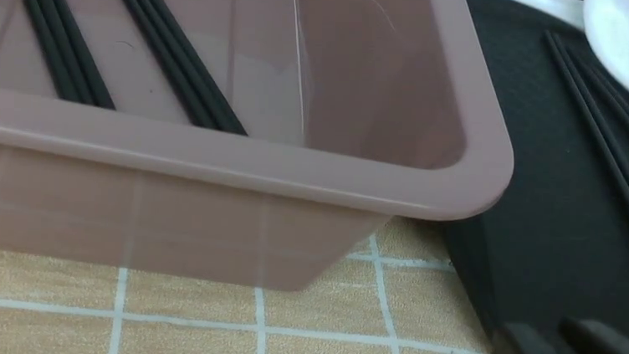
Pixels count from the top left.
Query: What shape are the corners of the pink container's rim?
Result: The visible rim corner is rounded.
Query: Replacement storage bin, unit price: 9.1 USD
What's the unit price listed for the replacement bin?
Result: The replacement bin is listed at 9.1 USD.
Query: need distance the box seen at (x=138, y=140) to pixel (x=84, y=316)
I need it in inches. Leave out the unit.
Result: 3.5
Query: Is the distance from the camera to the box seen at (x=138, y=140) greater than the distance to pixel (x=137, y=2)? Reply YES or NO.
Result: NO
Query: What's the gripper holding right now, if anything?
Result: nothing visible
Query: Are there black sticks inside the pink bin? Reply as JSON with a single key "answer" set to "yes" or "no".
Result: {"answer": "yes"}
